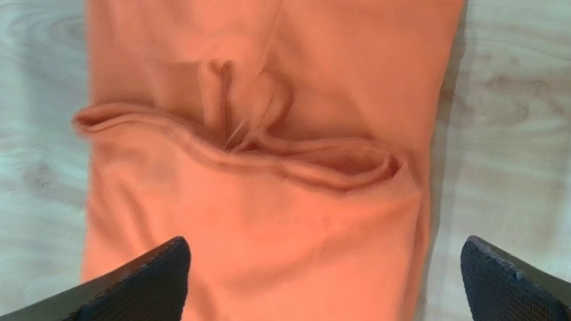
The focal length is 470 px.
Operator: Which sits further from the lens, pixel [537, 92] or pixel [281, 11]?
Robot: Between pixel [281, 11] and pixel [537, 92], the greater distance from the camera belongs to pixel [281, 11].
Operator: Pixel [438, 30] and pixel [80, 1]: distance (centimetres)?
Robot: The Euclidean distance from pixel [438, 30] to pixel [80, 1] measures 22.0 cm.
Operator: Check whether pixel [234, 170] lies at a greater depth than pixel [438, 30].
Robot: Yep
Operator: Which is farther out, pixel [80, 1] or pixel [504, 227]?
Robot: Of pixel [80, 1] and pixel [504, 227], the more distant from the viewpoint is pixel [80, 1].
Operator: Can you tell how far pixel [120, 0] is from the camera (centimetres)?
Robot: In camera coordinates, pixel [120, 0] has a depth of 28.3 cm.
